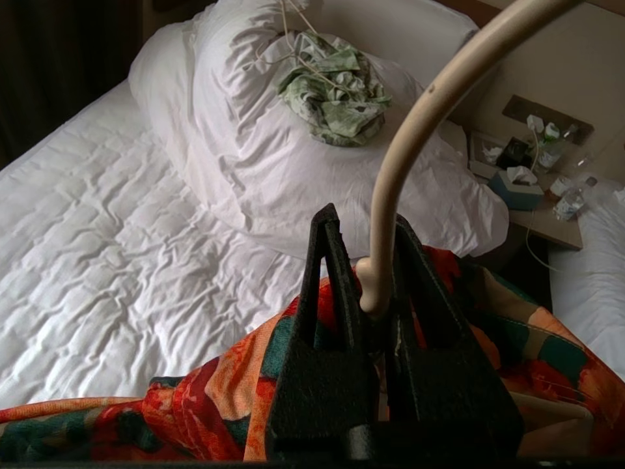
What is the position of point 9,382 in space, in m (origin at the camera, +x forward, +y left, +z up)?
(0.749, 0.529, -0.258)

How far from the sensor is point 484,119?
1.718 m

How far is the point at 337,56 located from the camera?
964 millimetres

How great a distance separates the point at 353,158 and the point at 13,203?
0.783 metres

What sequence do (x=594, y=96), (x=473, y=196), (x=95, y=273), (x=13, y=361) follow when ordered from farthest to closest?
(x=594, y=96), (x=473, y=196), (x=95, y=273), (x=13, y=361)

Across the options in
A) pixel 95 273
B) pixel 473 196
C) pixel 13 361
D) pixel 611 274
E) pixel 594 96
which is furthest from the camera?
pixel 594 96

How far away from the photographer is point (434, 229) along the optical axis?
1.049 metres

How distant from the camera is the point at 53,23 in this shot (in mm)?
1701

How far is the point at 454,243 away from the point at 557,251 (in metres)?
0.796

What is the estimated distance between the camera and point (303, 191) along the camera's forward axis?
3.209ft

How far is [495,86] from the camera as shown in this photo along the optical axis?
5.322 ft

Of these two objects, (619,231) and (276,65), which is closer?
(276,65)

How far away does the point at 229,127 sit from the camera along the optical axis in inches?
39.37

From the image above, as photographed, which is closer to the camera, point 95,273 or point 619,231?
point 95,273

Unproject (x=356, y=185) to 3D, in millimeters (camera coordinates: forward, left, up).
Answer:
(981, -103, 115)

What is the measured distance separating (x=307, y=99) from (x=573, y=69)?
1.173 m

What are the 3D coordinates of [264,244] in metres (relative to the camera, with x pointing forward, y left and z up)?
(1.048, 0.117, -0.025)

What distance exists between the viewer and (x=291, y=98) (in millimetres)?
936

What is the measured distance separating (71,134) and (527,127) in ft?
5.349

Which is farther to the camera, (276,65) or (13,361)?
(276,65)

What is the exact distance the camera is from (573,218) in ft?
5.113

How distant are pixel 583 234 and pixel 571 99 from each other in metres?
0.522

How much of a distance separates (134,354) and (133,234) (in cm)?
30.0
